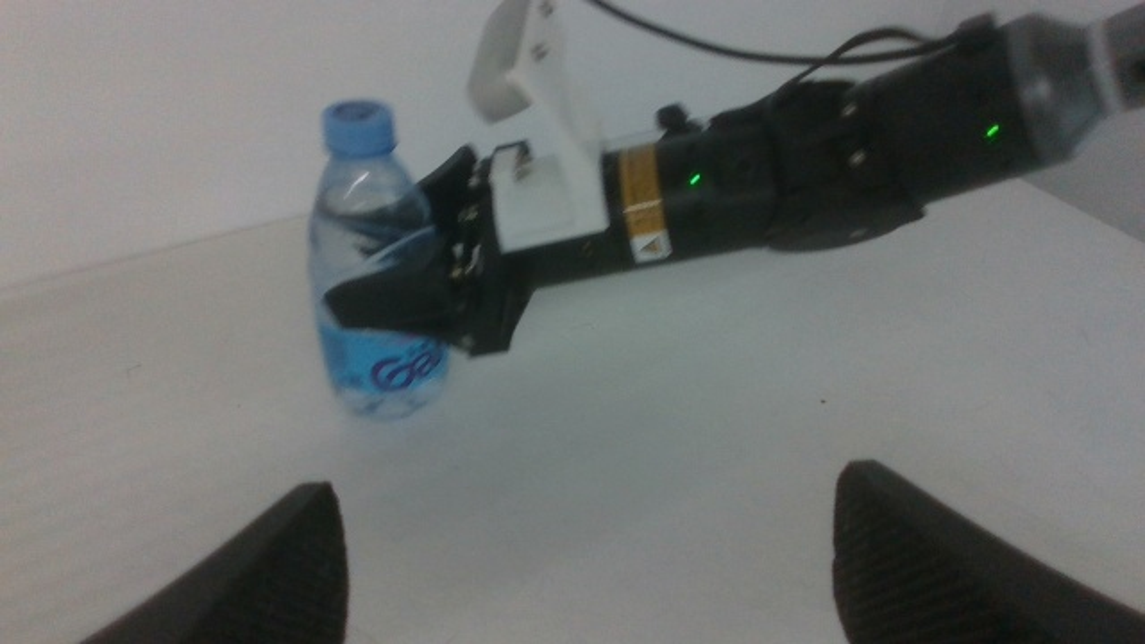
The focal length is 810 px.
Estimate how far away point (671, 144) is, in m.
0.338
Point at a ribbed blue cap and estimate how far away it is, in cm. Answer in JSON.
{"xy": [355, 118], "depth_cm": 35.1}
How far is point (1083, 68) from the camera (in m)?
0.282
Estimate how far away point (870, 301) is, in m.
0.615
